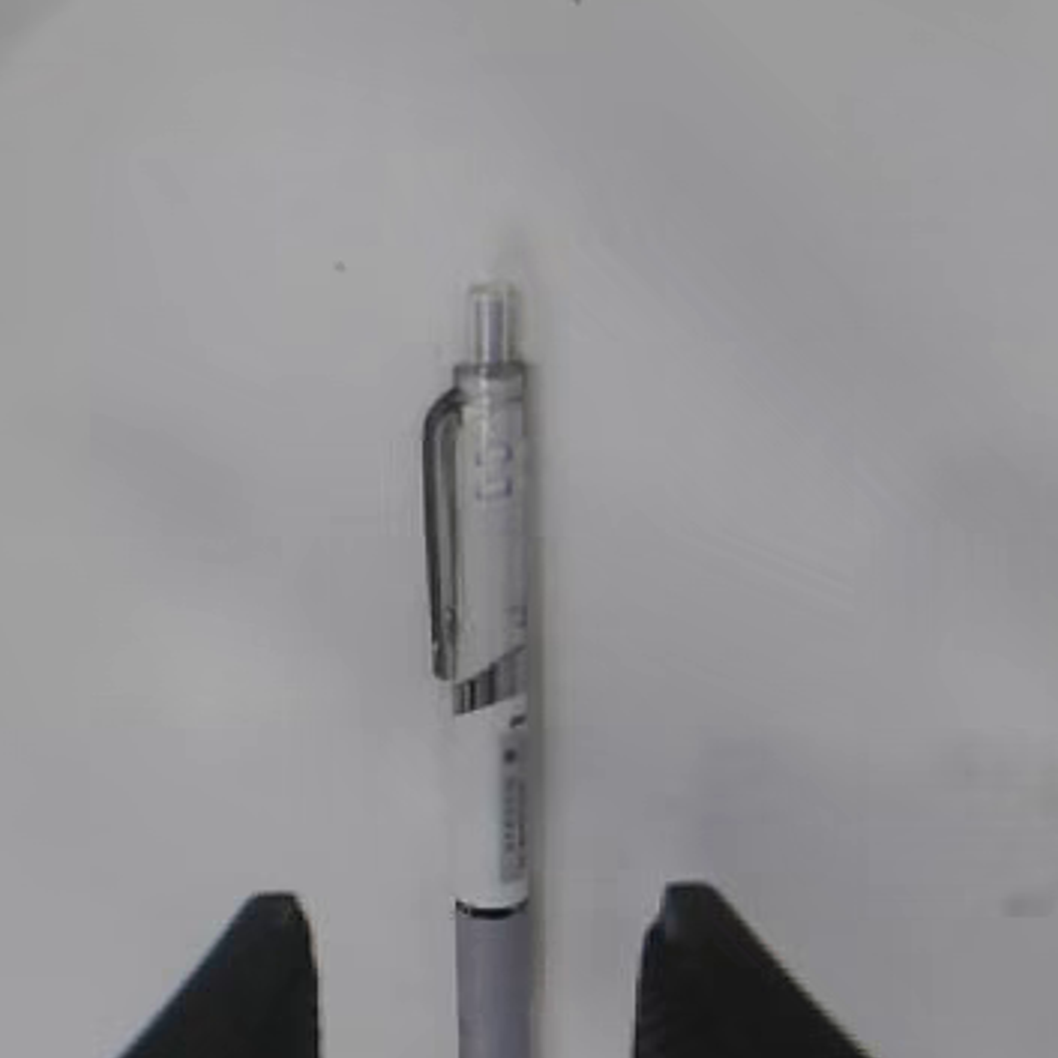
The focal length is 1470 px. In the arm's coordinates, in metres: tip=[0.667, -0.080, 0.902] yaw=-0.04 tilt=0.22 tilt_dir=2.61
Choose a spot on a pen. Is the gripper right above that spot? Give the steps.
Pen: at (478, 424)
Going straight down, the gripper lands at: (590, 568)
Error right in the image ≈ -0.016 m
Error up in the image ≈ 0.022 m
Image right, in the arm's axes = (cos(yaw), sin(yaw)) = (cos(-0.04), sin(-0.04)) = (0.999, -0.040)
Image up, in the arm's axes = (-sin(yaw), cos(yaw)) = (0.040, 0.999)
Move = error right × image right + error up × image up = -0.016 × (0.999, -0.040) + 0.022 × (0.040, 0.999) = (-0.015, 0.023) m
Target = tip + move = (0.667, -0.080) + (-0.015, 0.023) = (0.652, -0.057) m
Length of the move = √((-0.015)² + 0.023²) = 0.027 m
Lined up (within 0.02 m)? 0.027 ≥ 0.02, so no
